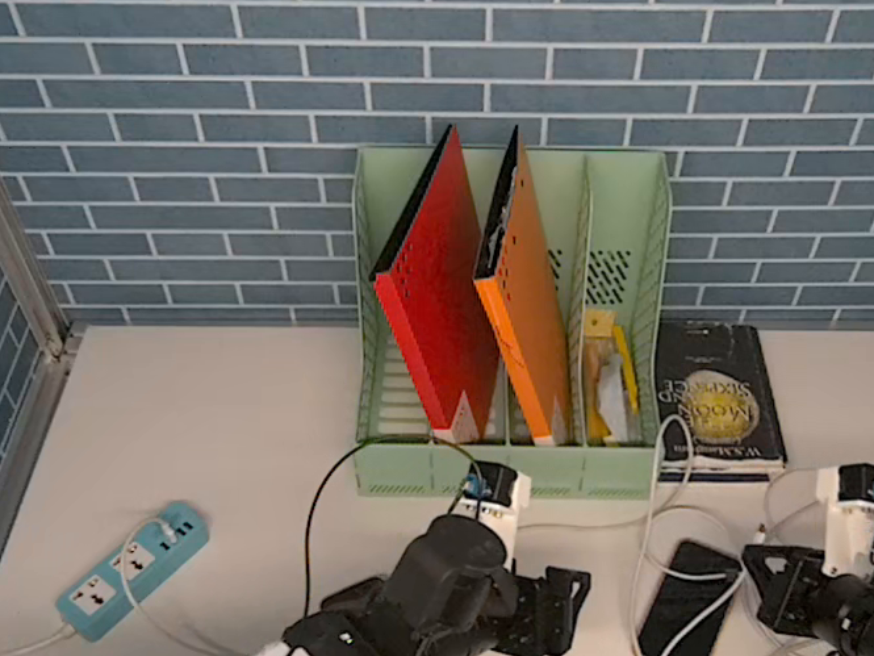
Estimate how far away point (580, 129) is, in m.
1.05
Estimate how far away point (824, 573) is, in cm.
76.8
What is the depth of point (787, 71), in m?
1.00
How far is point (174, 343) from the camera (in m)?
1.24
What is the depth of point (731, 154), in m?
1.07
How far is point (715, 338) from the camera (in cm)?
119.7
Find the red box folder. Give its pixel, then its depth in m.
(433, 289), 0.860 m
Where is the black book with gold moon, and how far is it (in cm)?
(711, 377), 115.2 cm
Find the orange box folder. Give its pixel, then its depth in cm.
(515, 279), 91.1 cm
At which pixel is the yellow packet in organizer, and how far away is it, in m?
(610, 384), 1.119 m
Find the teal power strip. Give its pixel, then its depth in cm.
(96, 600), 95.5 cm
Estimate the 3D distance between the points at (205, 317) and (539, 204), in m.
0.48
